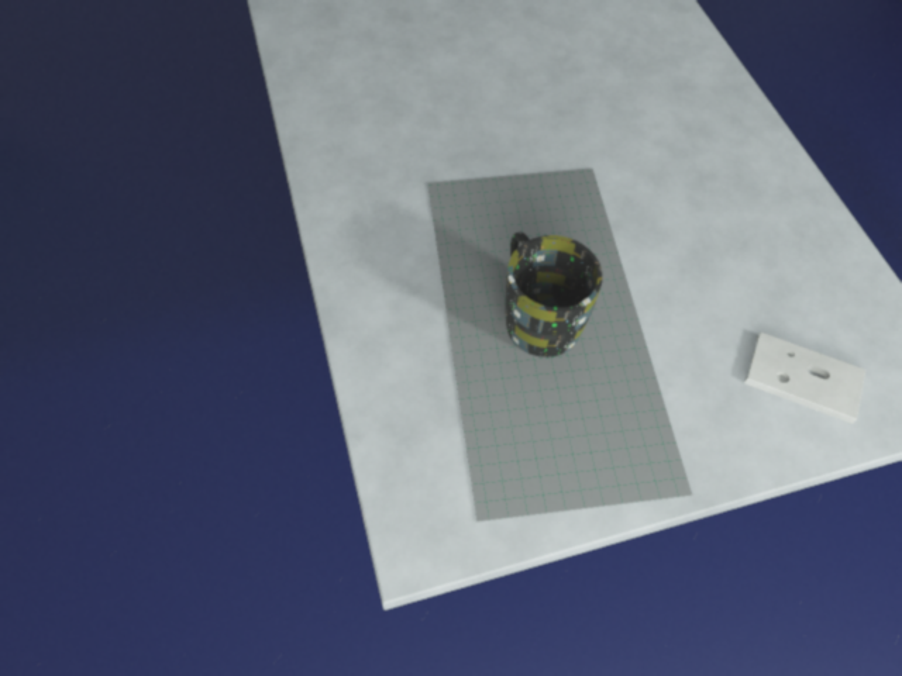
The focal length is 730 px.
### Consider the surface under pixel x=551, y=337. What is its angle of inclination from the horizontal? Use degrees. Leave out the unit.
87

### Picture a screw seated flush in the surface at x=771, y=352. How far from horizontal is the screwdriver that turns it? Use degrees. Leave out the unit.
90

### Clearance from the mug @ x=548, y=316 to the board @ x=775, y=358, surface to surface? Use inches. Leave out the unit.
7

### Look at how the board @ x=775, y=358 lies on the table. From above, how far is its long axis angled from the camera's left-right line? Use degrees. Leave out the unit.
24

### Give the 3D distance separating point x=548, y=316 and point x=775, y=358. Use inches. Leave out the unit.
11

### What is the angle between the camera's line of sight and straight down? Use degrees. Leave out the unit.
31

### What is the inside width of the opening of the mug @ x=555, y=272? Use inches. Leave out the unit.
3

